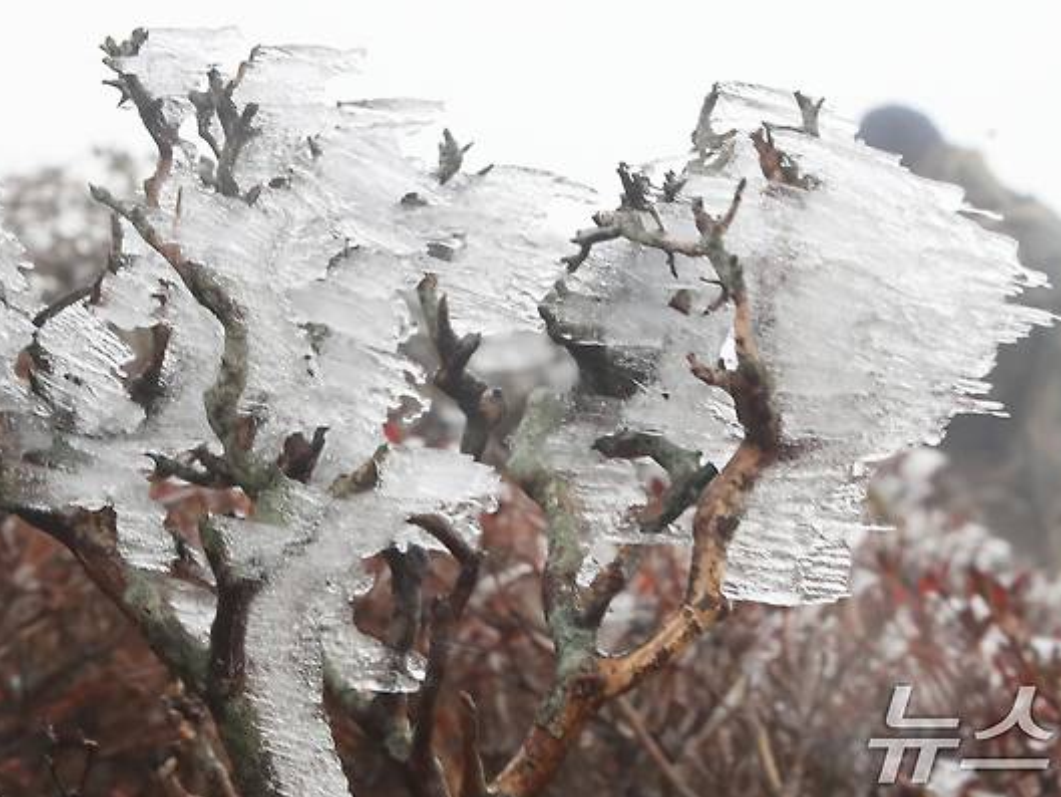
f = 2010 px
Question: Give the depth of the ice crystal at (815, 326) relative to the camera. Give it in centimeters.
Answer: 90.2 centimeters.

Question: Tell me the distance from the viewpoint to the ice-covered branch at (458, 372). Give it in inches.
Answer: 38.6 inches.

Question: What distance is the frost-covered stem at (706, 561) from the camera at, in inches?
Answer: 34.5 inches.

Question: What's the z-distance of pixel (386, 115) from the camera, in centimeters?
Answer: 99.9 centimeters.

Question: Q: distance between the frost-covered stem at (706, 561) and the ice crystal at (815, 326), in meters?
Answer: 0.118 meters.

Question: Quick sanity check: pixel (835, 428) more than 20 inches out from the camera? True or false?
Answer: True.

